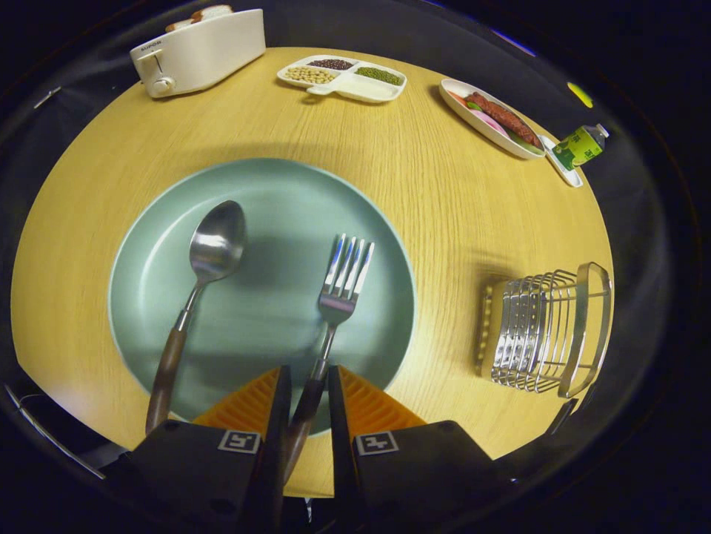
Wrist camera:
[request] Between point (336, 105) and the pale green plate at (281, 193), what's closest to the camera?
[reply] pale green plate at (281, 193)
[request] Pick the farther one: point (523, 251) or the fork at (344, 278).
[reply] point (523, 251)
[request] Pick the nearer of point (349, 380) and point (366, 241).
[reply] point (349, 380)
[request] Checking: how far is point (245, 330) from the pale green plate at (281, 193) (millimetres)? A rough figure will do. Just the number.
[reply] 113
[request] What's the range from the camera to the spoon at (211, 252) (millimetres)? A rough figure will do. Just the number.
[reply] 136
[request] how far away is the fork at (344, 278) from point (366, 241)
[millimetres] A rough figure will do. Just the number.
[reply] 33
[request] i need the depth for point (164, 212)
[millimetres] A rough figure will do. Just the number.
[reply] 127
